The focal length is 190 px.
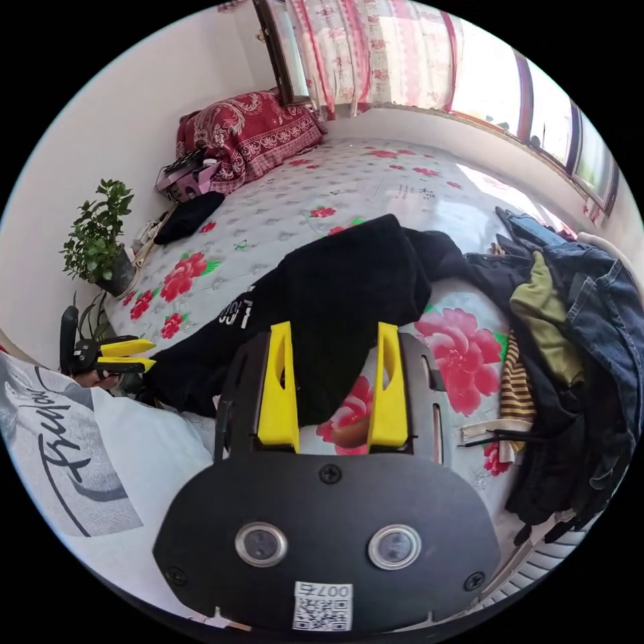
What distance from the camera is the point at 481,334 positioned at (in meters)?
0.295

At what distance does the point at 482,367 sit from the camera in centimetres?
26.7

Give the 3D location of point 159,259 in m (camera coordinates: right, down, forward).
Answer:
(-0.714, -0.311, 0.602)

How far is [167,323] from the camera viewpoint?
41.8cm

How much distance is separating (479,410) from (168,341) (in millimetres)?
690

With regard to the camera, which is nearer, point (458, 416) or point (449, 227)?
point (458, 416)

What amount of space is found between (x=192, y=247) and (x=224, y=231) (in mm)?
144

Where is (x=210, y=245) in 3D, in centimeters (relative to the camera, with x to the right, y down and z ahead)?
(-39.4, -29.9, 55.2)

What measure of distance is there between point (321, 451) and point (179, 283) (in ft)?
2.005

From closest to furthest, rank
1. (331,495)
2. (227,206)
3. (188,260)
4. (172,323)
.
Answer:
(331,495)
(172,323)
(188,260)
(227,206)

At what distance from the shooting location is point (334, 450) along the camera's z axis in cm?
24.9

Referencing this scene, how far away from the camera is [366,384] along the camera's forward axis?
291 mm

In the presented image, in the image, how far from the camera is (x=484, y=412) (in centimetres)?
23.1

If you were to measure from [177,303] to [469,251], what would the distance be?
836 millimetres

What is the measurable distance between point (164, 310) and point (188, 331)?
174mm

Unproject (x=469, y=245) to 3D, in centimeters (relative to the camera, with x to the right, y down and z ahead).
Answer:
(41.4, -24.1, 40.9)

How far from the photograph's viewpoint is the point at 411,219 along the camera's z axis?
19.00 inches

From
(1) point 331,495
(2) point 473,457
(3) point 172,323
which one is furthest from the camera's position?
(3) point 172,323

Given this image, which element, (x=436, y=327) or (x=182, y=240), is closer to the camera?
(x=436, y=327)

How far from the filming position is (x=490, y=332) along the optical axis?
0.961 feet

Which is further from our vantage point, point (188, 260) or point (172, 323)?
point (188, 260)

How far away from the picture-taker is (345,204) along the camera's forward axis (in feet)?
1.825

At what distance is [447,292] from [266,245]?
48.2 cm
